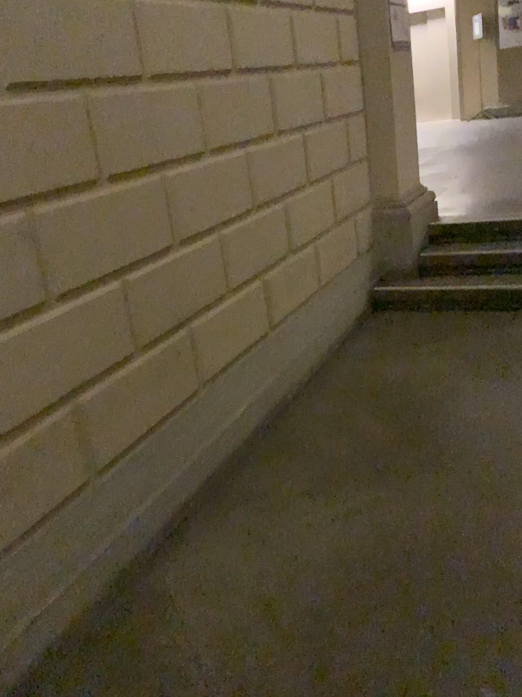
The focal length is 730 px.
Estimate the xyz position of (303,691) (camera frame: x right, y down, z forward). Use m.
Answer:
(0.10, 0.82, 1.78)

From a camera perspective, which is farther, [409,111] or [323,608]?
[409,111]

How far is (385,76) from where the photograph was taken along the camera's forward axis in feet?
14.8

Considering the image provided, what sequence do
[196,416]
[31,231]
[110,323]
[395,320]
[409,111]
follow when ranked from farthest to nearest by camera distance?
[409,111], [395,320], [196,416], [110,323], [31,231]

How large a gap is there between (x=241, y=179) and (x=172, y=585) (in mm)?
1638

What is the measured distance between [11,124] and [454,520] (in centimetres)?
176

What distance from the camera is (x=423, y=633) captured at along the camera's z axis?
75.0 inches

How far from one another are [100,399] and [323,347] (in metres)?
1.82

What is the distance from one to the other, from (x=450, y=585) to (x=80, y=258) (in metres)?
1.40

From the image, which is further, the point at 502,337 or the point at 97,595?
the point at 502,337

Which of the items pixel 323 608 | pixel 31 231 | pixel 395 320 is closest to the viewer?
pixel 31 231

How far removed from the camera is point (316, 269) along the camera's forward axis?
3.83m

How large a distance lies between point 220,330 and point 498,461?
116 cm

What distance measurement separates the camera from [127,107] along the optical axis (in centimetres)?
229

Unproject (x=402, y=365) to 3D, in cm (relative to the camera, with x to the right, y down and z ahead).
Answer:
(71, 8, 364)

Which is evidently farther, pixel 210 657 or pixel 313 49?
pixel 313 49

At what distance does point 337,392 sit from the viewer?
3.43m

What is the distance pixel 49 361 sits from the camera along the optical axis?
1.99 meters

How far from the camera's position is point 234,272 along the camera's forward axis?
3006 millimetres

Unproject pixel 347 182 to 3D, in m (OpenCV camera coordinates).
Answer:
(0.51, -0.97, 4.22)

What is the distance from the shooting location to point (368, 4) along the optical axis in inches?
174

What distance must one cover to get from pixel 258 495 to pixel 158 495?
400 mm

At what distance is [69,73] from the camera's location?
2034 millimetres
